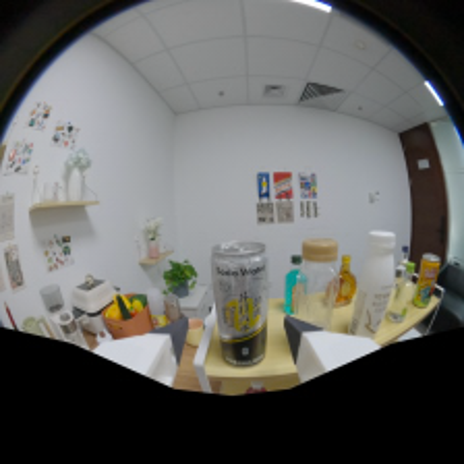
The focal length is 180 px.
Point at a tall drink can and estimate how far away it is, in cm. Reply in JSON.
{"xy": [239, 303], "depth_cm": 15.3}
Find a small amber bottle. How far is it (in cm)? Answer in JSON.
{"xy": [346, 280], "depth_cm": 26.7}
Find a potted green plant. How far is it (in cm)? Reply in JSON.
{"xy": [179, 278], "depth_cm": 132.5}
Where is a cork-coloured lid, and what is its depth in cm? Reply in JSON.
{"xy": [320, 249], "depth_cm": 15.5}
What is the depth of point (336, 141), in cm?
175.8
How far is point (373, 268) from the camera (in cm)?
15.8
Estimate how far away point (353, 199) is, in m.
1.830
